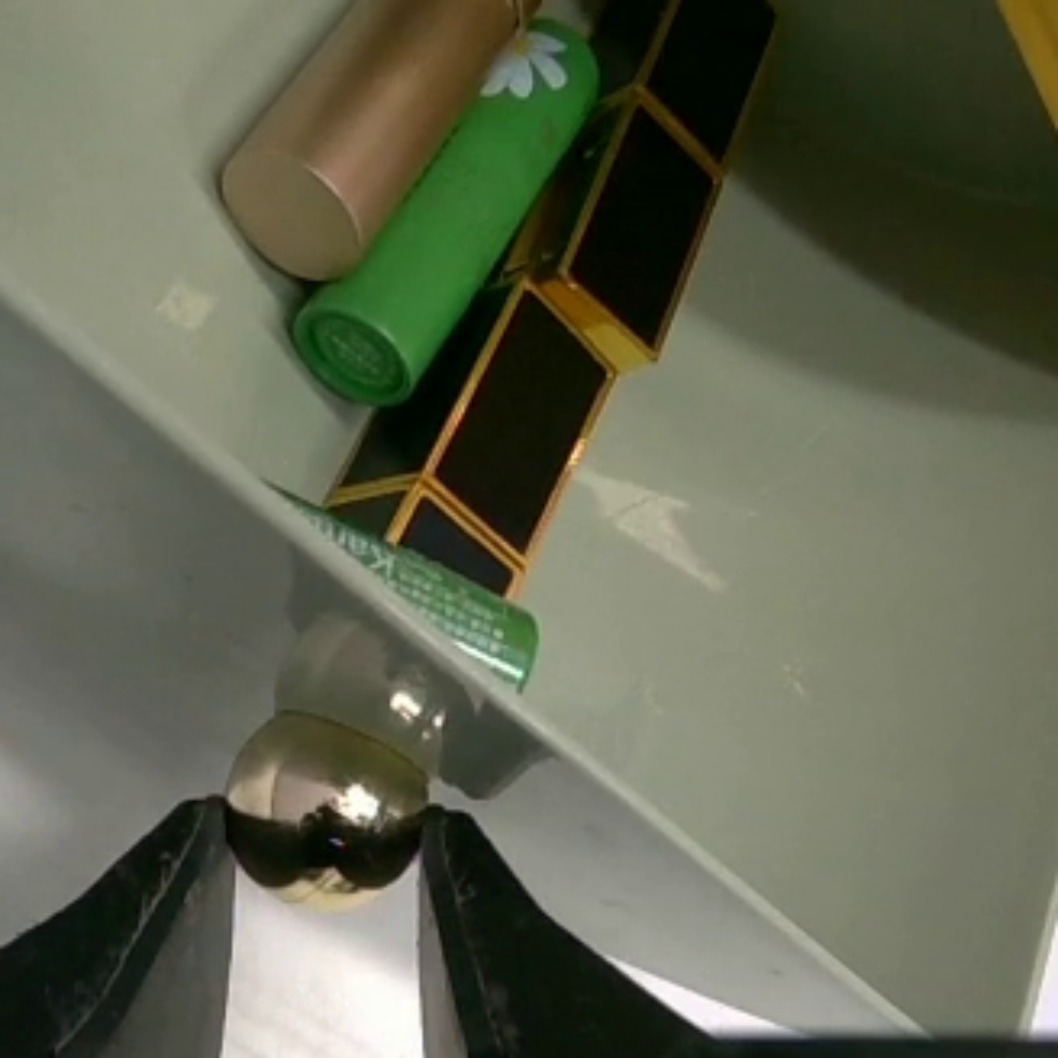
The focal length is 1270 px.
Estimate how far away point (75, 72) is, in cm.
16.1
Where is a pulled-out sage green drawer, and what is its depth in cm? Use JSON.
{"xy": [840, 575], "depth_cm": 21.8}
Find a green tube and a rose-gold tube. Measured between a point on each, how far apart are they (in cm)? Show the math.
Green tube: at (453, 220), depth ≈ 17.9 cm
Rose-gold tube: at (372, 108), depth ≈ 16.8 cm
Difference across the image ≈ 1.6 cm
Depth difference = 17.9 − 16.8 = 1.1 cm
Distance = √(difference across the image² + depth difference²) = √(1.6² + 1.1²) = 1.9 cm
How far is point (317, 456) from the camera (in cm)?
18.7
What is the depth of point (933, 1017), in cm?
18.3
